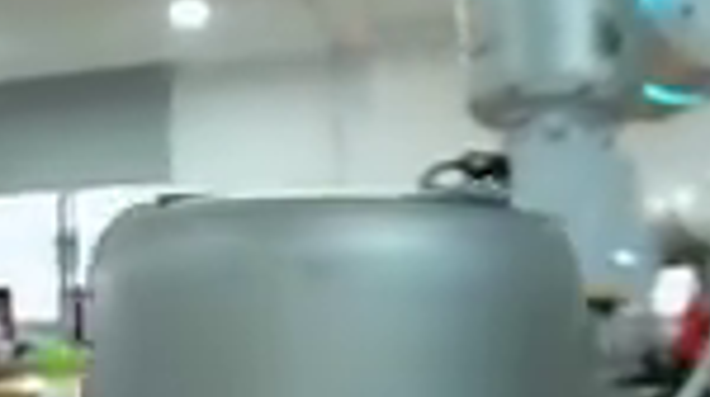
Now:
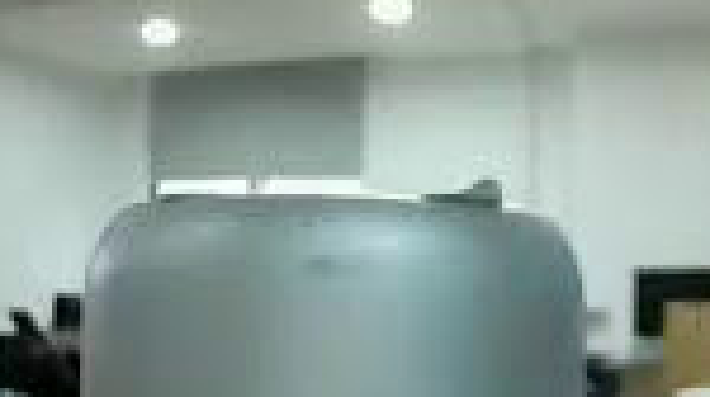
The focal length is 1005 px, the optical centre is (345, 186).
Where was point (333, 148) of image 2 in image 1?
[142, 157]
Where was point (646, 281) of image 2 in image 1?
hidden
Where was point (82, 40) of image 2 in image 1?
out of view
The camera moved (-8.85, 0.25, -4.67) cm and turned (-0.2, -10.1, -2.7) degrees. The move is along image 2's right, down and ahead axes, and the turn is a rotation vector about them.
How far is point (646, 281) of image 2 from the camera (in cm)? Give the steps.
In image 1: hidden, so can't triangulate
Depth by eye ≈ 474.4 cm
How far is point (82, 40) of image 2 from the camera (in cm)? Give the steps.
In image 1: out of view, so can't triangulate
Depth by eye ≈ 547.9 cm
